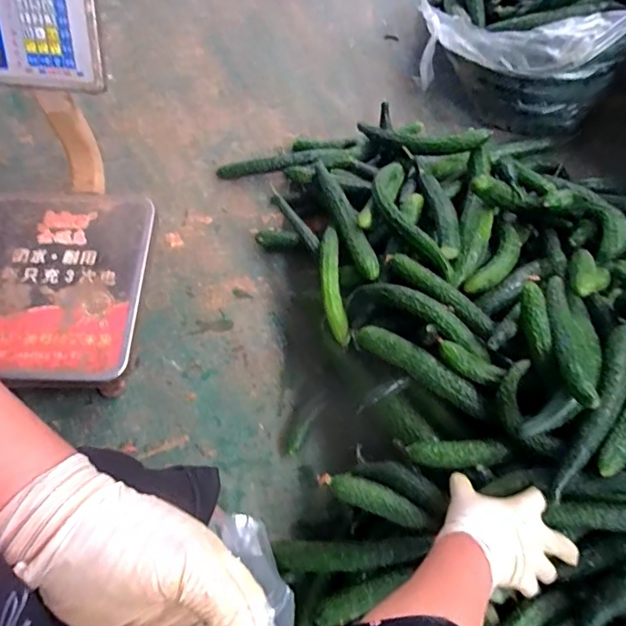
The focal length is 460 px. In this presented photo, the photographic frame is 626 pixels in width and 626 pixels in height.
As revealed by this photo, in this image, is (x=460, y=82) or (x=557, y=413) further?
(x=460, y=82)

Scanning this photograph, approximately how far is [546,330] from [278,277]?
0.470 m

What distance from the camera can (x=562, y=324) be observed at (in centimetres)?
58.3

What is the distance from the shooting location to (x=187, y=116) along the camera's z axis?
101.4cm

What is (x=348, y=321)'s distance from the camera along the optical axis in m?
0.705

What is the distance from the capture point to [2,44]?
1.987 feet

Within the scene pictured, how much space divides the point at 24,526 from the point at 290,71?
3.609 feet

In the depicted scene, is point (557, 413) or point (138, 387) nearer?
point (557, 413)

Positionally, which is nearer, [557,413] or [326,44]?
[557,413]

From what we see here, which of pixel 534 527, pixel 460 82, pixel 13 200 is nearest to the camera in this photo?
pixel 534 527

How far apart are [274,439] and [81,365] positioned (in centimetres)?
31.4

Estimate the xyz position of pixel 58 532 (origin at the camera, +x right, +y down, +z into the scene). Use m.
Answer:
(-0.121, 0.104, 0.216)

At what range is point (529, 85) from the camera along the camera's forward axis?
3.034ft

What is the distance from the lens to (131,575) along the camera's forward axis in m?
0.209

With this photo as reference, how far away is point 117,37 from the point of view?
113.2cm

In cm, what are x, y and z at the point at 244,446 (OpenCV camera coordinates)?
(-11.1, 21.5, 73.3)

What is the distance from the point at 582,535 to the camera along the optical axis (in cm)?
54.0

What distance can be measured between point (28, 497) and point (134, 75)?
1074 millimetres

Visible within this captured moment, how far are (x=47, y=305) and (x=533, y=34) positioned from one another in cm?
99.1

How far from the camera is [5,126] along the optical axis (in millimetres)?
975

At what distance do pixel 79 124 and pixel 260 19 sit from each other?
621 millimetres

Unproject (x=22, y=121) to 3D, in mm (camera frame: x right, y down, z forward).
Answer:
(-644, -424, 1009)

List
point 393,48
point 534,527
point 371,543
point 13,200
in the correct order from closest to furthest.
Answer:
1. point 534,527
2. point 371,543
3. point 13,200
4. point 393,48
